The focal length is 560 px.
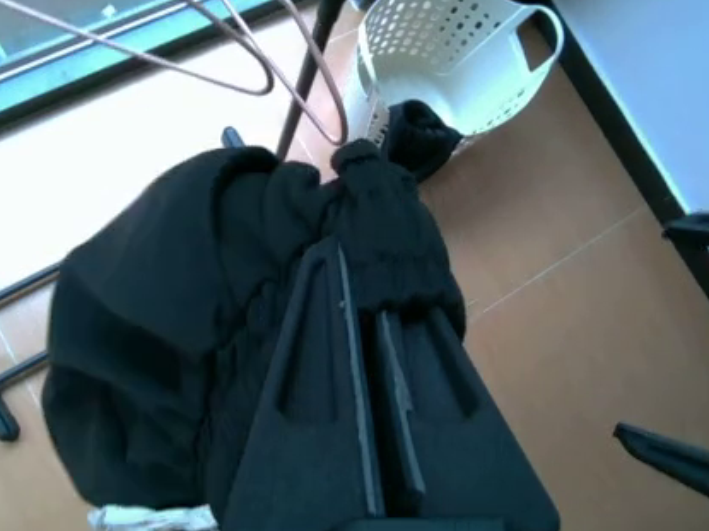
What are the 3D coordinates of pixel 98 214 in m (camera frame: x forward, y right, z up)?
(1.244, -0.592, 0.119)

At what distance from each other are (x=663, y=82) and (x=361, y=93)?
82.6 cm

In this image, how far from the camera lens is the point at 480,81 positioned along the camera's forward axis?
143.9cm

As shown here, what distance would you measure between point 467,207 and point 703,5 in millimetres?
674

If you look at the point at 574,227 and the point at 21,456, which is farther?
the point at 574,227

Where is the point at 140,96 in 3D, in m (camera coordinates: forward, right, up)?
(1.319, -0.518, 0.410)

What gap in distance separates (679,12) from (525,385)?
0.959 m

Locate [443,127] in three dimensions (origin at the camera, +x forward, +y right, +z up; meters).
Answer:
(1.206, 0.185, 0.294)

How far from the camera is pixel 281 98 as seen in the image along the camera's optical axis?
1.422 metres

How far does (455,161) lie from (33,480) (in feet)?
4.131

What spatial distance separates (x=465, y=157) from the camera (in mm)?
1516

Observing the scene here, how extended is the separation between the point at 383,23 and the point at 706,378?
4.323ft

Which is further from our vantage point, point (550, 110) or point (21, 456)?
point (550, 110)

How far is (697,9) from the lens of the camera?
1.324 m

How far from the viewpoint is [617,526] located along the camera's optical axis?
4.832 feet

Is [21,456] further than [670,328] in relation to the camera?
No

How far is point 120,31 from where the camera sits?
1.285 meters

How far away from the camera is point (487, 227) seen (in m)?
1.501

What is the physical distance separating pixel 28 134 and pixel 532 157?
128.5 cm

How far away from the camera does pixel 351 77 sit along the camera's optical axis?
1.299 metres

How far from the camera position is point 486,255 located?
1.487 meters
